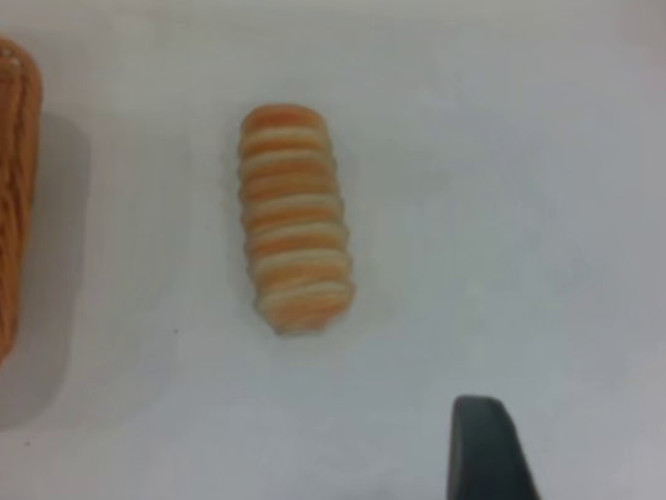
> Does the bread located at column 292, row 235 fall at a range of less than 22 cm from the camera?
no
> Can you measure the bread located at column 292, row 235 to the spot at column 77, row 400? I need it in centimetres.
15.7 cm
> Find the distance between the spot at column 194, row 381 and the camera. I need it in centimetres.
44.5 cm
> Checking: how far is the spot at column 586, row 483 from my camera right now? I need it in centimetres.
44.9 cm
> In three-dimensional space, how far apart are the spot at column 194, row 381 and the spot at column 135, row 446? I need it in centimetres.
4.8 cm
